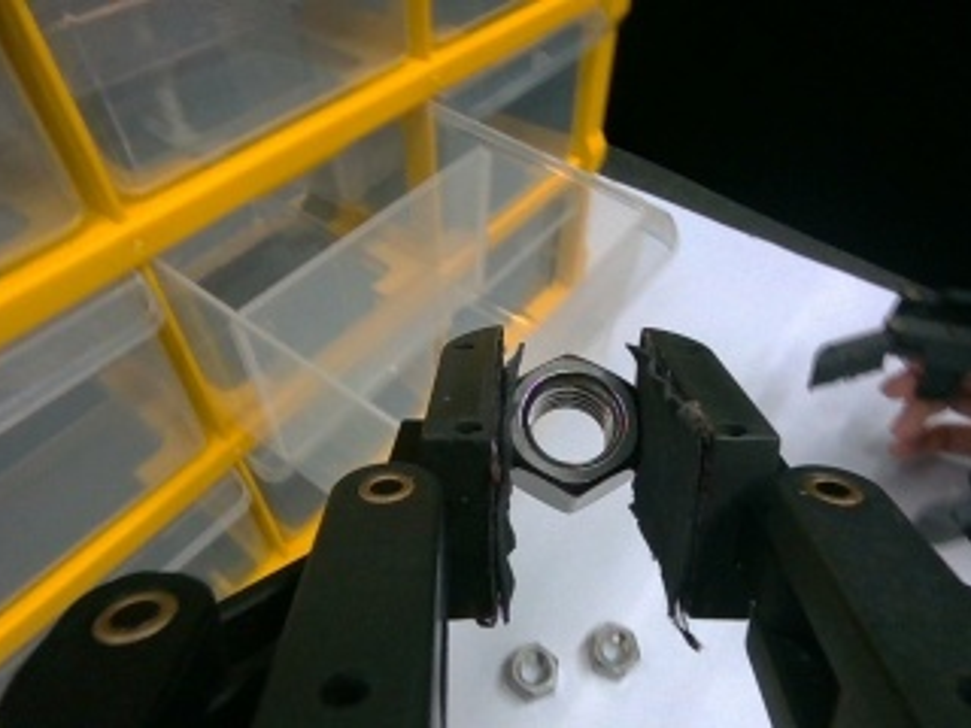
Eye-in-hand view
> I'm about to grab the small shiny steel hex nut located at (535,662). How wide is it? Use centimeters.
2.2 centimeters
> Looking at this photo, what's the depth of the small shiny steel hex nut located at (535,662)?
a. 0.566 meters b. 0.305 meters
b
